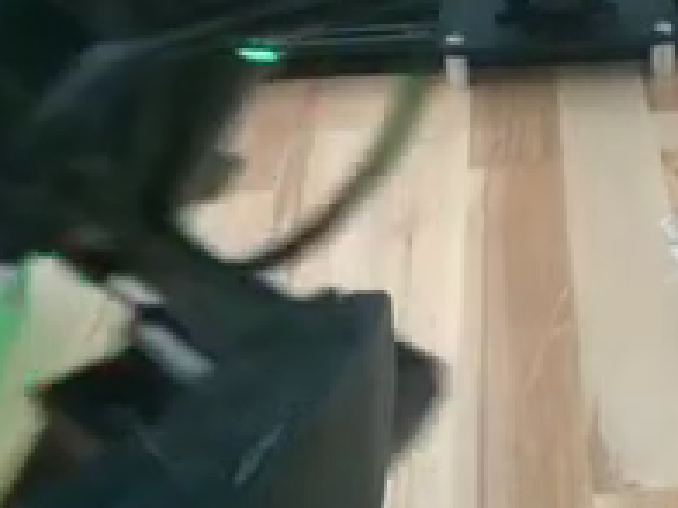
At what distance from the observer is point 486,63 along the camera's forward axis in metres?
0.572

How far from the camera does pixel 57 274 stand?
0.486 m

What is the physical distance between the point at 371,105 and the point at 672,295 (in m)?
0.210

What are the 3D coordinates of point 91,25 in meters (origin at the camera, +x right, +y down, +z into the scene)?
(-0.038, -0.037, 0.186)

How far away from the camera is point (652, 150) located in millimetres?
497

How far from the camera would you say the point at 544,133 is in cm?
52.3

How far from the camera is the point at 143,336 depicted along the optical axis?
0.731ft

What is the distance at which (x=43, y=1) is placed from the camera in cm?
18.5

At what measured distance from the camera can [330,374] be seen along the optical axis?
0.086 m

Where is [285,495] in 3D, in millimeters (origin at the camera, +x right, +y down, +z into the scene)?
(-3, 16, 76)

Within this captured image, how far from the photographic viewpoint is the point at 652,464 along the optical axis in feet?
1.149

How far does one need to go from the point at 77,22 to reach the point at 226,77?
0.111 feet

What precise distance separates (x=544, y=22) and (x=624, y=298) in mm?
209

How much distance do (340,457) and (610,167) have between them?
0.426 m

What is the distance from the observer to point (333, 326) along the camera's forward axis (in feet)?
0.320

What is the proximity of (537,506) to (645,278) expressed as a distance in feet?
0.388

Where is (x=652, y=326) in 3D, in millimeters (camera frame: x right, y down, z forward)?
(115, 27, 401)
